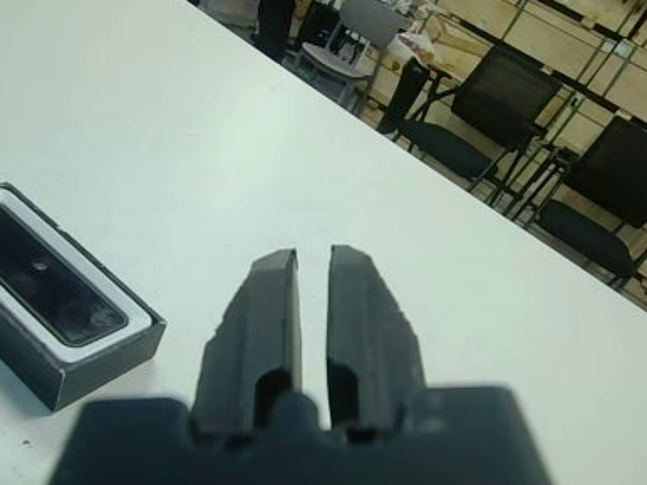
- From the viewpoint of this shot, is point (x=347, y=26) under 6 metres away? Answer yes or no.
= yes
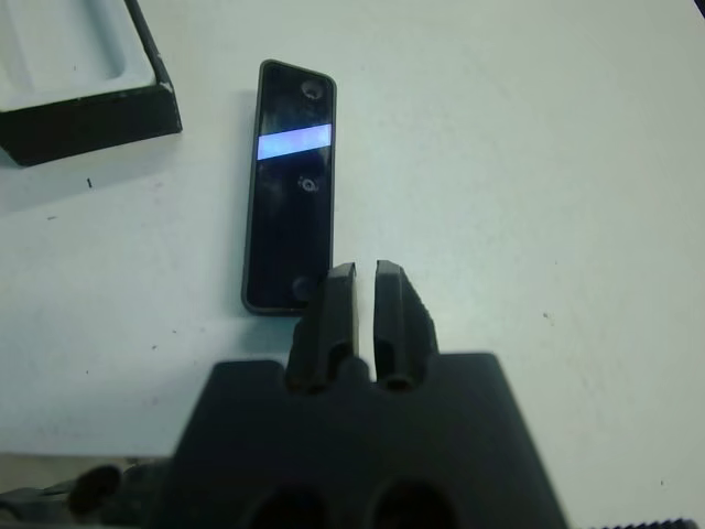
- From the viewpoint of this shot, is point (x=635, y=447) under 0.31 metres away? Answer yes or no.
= yes
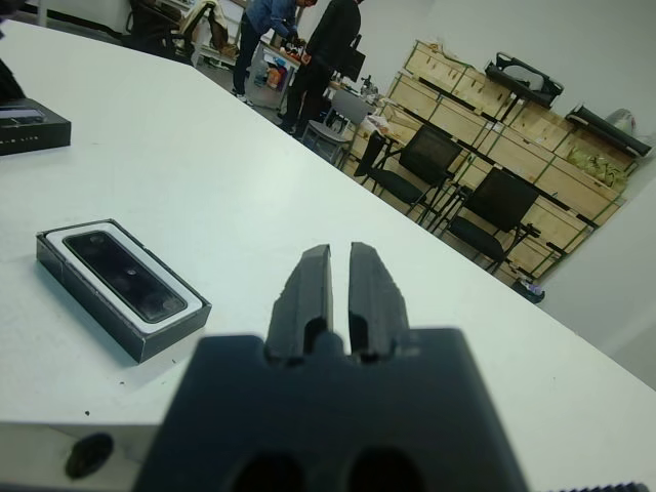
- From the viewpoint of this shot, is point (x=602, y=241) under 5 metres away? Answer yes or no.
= yes
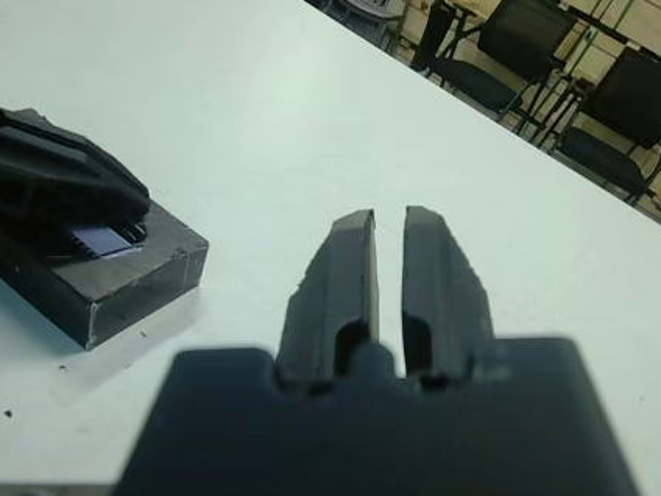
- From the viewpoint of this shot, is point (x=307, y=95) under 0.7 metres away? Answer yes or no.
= yes
